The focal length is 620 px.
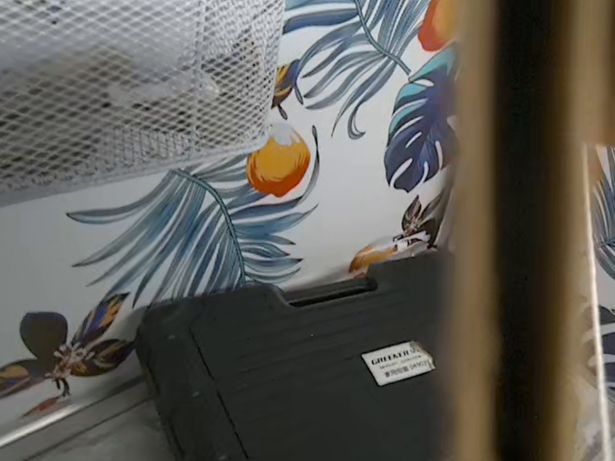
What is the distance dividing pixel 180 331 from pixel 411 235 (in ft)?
1.33

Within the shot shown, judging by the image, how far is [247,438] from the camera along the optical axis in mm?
539

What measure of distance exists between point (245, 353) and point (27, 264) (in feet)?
0.57

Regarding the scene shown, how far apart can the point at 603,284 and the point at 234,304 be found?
477 millimetres

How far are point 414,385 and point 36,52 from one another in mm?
404

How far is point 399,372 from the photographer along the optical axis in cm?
61.3

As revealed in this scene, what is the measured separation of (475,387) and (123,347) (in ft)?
2.10

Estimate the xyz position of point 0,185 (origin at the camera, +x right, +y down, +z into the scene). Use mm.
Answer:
(-136, -18, 363)

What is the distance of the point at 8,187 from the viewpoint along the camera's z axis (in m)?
0.37

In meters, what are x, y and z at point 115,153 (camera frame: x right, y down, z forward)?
(-0.093, -0.037, 0.386)

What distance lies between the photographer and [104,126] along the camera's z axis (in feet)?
1.23

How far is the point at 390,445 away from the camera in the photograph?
0.54 meters

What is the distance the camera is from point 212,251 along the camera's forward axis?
2.239 ft

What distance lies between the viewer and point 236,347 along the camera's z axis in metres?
0.61

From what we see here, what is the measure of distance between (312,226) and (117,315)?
0.22 meters

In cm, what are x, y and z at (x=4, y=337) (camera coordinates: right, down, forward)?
(-21.9, 8.1, 58.1)

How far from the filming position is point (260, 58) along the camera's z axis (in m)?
0.41

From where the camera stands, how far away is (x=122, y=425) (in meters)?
0.63
